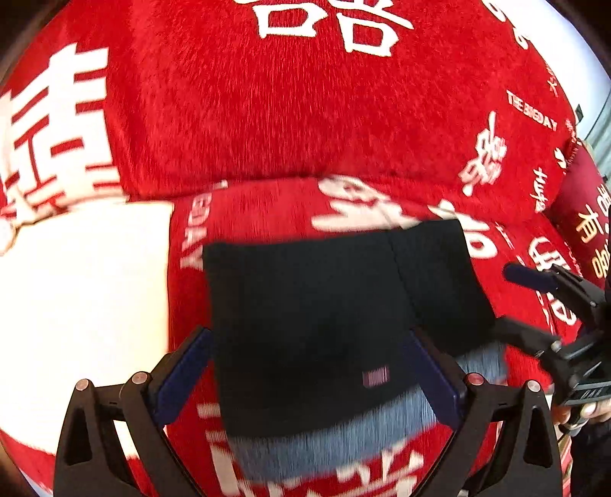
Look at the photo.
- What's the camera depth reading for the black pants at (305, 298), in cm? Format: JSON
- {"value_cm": 18.4}
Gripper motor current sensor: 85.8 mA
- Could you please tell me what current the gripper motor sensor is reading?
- The gripper motor current sensor reads 85.8 mA.
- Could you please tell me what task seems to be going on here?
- Folding or handling clothes
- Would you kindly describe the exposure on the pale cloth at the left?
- Bright and overexposed
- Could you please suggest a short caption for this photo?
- Grippers near dark fabric on red seating
